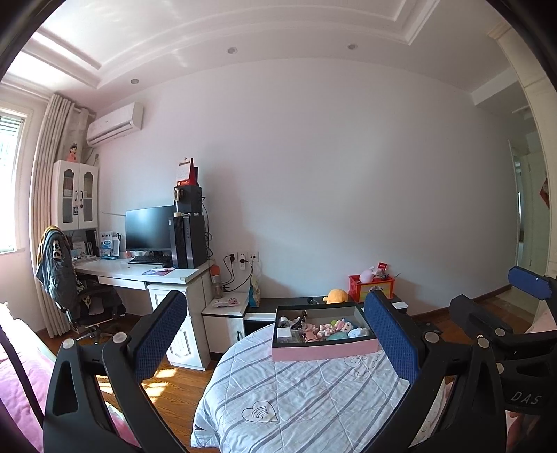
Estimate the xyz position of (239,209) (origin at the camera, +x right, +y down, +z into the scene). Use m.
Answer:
(-0.271, -0.156, 1.681)

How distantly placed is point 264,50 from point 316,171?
1.25 m

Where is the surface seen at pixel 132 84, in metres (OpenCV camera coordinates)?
(-1.510, -1.552, 1.517)

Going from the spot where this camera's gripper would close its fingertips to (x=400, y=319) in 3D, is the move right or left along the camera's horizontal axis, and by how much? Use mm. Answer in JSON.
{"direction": "right", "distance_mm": 58}

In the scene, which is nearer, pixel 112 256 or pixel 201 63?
pixel 201 63

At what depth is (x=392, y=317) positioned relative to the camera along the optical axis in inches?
3.25

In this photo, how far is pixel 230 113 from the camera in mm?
1658

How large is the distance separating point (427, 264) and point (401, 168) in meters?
0.92

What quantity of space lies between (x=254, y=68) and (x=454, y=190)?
2.29 meters

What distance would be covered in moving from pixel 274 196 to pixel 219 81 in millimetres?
1277

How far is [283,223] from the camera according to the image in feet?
5.46

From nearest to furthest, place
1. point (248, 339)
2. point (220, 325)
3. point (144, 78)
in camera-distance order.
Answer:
point (248, 339) → point (220, 325) → point (144, 78)

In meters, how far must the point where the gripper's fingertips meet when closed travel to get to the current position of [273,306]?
1.48

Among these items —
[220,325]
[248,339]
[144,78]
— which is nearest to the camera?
[248,339]

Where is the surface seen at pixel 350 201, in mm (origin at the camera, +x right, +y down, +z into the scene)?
(610, -227, 1629)

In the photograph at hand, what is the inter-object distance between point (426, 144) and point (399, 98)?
52.6cm

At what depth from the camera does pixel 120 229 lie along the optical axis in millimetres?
1779

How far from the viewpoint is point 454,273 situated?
5.190ft

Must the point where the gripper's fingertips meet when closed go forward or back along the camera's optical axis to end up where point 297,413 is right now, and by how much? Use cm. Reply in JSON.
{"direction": "forward", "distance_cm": 15.9}

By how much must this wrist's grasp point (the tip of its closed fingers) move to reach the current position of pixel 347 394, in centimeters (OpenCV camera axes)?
(15.2, 30.5, 19.6)

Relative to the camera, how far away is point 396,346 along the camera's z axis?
0.239 feet

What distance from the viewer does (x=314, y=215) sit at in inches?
64.97

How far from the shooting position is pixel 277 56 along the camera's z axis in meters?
1.54

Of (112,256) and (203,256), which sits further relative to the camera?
(112,256)

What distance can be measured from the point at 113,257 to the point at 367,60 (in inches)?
127.35

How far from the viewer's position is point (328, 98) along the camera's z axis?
160.1 centimetres

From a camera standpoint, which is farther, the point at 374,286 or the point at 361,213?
the point at 361,213
